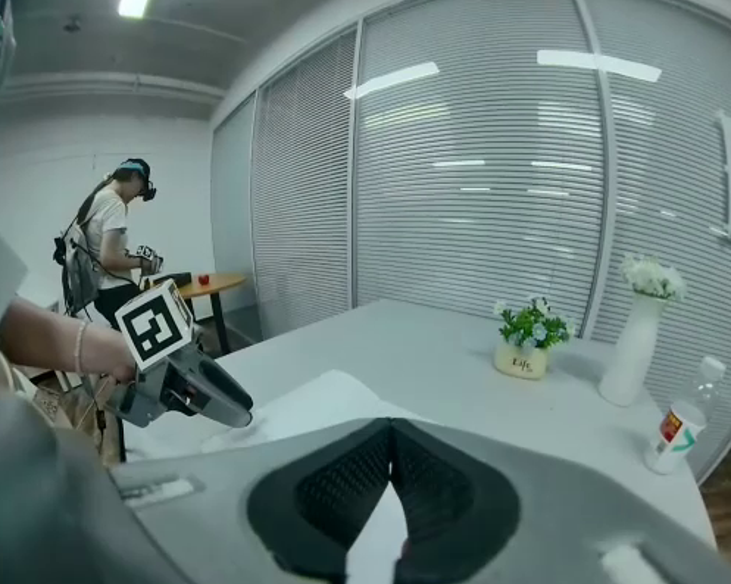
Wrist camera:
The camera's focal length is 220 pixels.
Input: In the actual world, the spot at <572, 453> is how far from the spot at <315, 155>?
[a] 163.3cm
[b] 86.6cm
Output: a
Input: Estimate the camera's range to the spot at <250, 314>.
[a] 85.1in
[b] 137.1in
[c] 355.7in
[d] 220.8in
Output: a
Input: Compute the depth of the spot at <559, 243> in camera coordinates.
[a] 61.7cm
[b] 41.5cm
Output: a
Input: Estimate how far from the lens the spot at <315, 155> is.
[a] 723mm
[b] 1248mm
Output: b
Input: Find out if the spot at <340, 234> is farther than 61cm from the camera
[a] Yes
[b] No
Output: a
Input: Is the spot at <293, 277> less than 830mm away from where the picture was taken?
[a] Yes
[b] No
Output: b
